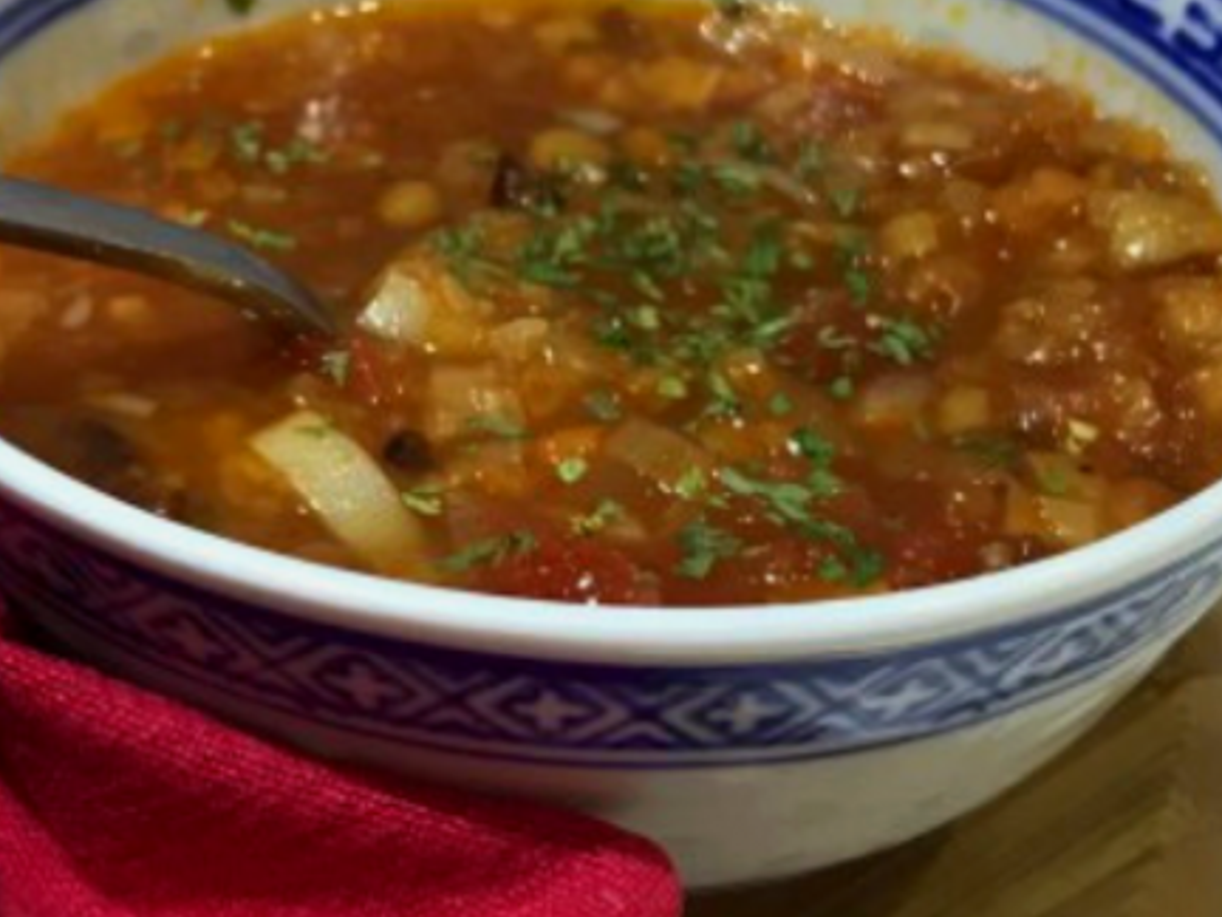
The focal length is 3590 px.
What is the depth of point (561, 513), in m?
0.303
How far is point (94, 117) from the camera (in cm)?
35.9
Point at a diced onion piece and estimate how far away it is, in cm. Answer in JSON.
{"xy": [343, 491], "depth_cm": 30.4}
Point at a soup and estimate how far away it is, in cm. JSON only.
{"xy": [629, 304], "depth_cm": 33.0}
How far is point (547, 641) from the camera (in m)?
0.260
